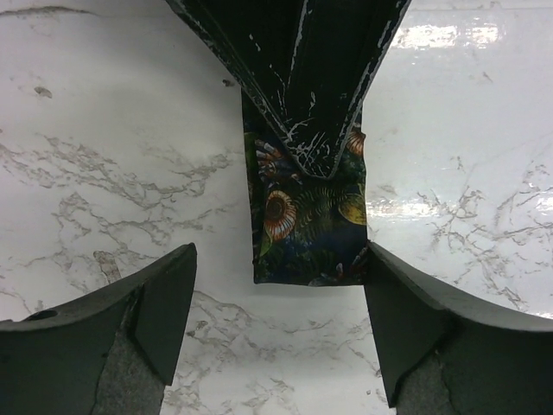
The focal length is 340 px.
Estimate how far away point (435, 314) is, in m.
0.079
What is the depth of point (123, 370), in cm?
8.0
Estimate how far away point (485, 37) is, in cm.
14.1
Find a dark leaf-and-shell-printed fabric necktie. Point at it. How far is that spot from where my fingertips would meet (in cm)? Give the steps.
Where the fingertips would meet: at (277, 251), depth ≈ 14.9 cm
Dark leaf-and-shell-printed fabric necktie: at (308, 220), depth ≈ 13.0 cm
Forward = object depth - fingertip depth = 13.0 - 14.9 = -1.9 cm
Right of the fingertips ≈ 1.2 cm
Down from the fingertips ≈ -1.4 cm
Total distance = sqrt(forward^2 + right^2 + down^2) = sqrt((-1.9)^2 + 1.2^2 + (-1.4)^2) = 2.6 cm
